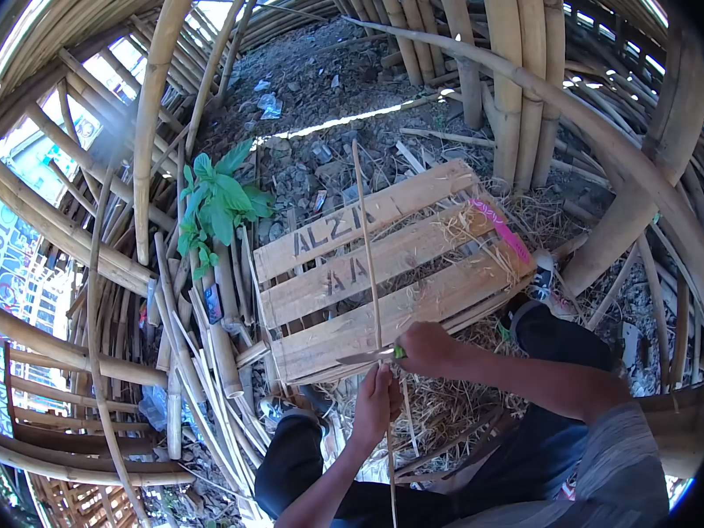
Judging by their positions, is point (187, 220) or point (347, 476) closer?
point (347, 476)

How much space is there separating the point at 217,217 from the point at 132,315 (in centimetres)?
93.8

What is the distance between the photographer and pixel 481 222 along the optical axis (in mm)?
536

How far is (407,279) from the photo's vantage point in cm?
87.6

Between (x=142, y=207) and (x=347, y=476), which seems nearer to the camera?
(x=347, y=476)

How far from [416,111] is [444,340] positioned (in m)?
1.33

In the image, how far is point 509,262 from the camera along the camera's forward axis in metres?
0.48

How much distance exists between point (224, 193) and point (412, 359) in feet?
3.06

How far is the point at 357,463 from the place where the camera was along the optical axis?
0.994ft

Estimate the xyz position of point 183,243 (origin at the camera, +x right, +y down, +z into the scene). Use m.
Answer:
(-0.782, -0.094, 1.081)

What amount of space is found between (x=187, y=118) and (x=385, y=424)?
264.5cm

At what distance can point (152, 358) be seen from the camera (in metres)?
1.16

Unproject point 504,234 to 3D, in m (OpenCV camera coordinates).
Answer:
(0.326, -0.061, 0.507)

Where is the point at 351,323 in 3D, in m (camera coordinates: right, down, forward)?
(-0.001, 0.121, 0.539)

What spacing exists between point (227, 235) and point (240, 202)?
0.496 ft

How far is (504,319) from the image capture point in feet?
2.31

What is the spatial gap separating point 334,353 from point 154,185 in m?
1.86

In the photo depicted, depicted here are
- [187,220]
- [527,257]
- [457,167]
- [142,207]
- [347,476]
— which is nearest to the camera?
[347,476]

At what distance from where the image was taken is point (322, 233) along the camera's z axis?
63.8 cm

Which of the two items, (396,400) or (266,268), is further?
(266,268)

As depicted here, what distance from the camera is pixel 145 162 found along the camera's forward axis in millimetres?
599

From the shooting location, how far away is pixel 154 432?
92.3cm

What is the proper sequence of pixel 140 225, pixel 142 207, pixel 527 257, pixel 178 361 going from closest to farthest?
pixel 527 257
pixel 142 207
pixel 140 225
pixel 178 361
